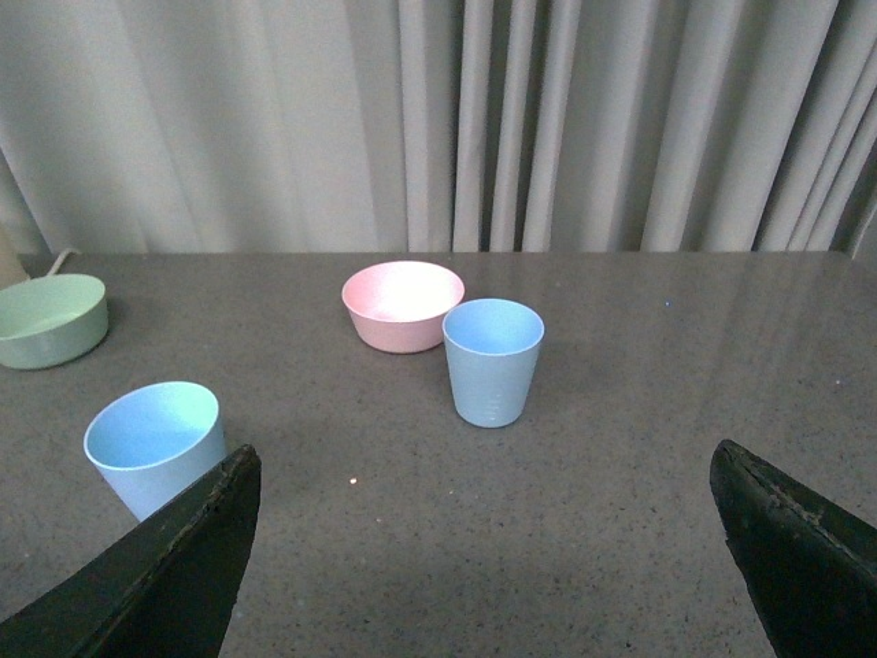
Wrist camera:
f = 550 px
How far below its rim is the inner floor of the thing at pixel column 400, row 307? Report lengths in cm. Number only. 4.1
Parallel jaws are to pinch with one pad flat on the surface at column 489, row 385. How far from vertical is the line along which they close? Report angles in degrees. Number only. 84
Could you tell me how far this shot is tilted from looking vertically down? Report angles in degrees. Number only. 57
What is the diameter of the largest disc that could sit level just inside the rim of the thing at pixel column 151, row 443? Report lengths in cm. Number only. 6.9
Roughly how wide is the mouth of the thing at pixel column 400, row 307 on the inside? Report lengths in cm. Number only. 10.9
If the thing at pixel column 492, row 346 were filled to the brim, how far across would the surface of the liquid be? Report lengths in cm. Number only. 7.4
